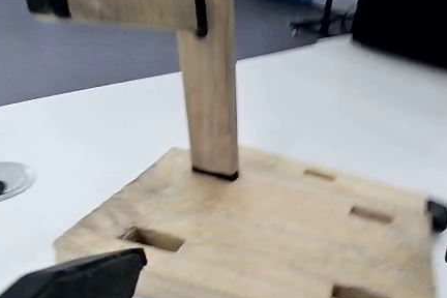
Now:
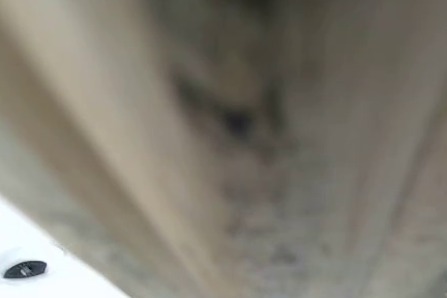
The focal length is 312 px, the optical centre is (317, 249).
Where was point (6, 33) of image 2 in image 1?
out of view
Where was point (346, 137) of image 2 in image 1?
out of view
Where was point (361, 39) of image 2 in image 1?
out of view
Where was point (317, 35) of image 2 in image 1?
out of view
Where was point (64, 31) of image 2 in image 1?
out of view
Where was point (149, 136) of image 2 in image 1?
out of view
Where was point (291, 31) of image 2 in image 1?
out of view
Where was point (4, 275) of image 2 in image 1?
out of view
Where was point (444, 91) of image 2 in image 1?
out of view
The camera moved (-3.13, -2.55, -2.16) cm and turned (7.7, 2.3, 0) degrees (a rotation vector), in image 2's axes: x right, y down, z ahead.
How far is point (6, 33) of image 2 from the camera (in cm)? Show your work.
In image 1: out of view, so can't triangulate
Depth ≈ 2.9 cm
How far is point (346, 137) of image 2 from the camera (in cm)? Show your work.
In image 1: out of view, so can't triangulate
Depth ≈ 3.4 cm
